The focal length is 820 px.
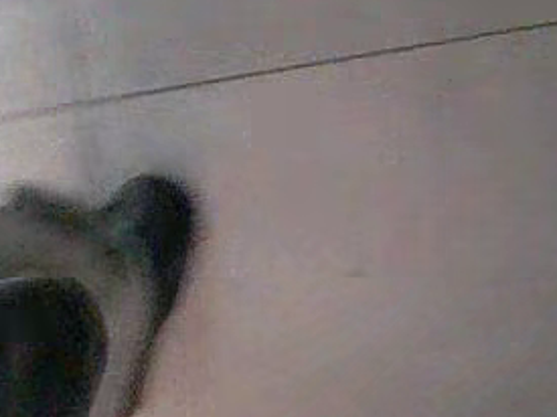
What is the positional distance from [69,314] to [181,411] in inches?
21.60

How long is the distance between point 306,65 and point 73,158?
0.184 metres

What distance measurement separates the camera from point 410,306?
24.29 inches

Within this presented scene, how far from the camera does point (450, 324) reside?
61.8cm

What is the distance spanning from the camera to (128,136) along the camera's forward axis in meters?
0.602

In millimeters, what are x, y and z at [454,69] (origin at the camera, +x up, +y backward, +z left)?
(104, -611, -132)

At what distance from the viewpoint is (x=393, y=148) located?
609mm

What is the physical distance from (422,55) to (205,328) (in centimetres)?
26.1

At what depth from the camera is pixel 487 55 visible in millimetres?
610

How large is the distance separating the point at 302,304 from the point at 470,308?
0.128 meters

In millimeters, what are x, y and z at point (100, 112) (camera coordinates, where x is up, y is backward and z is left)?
(69, -603, 128)

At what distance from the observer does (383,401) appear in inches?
24.52

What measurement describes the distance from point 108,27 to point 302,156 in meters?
0.173

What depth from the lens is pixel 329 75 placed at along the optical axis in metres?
0.613

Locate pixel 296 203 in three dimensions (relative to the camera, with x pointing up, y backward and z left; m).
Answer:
(0.004, -0.610, -0.014)

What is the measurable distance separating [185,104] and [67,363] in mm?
519

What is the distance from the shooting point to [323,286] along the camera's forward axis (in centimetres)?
61.6

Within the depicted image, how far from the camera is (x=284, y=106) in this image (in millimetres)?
605
